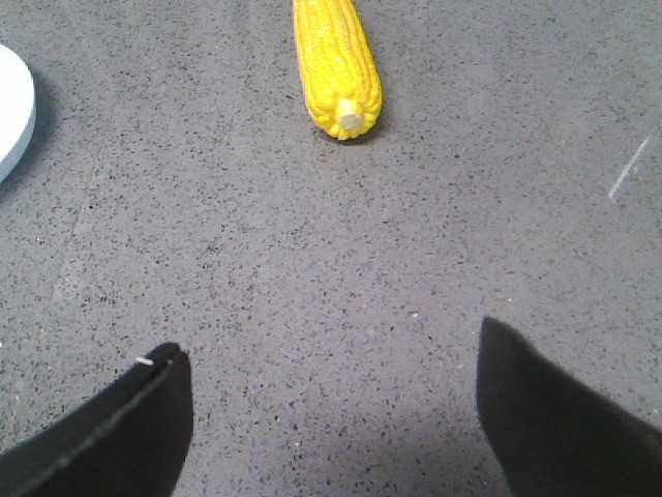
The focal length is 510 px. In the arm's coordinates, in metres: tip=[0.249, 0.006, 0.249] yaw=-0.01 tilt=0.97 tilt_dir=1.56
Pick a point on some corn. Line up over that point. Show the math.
Corn: pixel (338, 75)
Spot straight below the gripper: (346, 488)
Error right in the image ~ 0.004 m
Error up in the image ~ 0.225 m
Image right, in the arm's axes = (cos(yaw), sin(yaw)) = (cos(-0.01), sin(-0.01)) = (1.000, -0.010)
Image up, in the arm's axes = (-sin(yaw), cos(yaw)) = (0.010, 1.000)
Move = error right * image right + error up * image up = 0.004 * (1.000, -0.010) + 0.225 * (0.010, 1.000) = (0.006, 0.225) m
New position = tip + move = (0.249, 0.006) + (0.006, 0.225) = (0.255, 0.231) m
Distance to move = sqrt(0.006**2 + 0.225**2) = 0.225 m
Lined up before the move (within 0.02 m)? 0.225 >= 0.02, so no
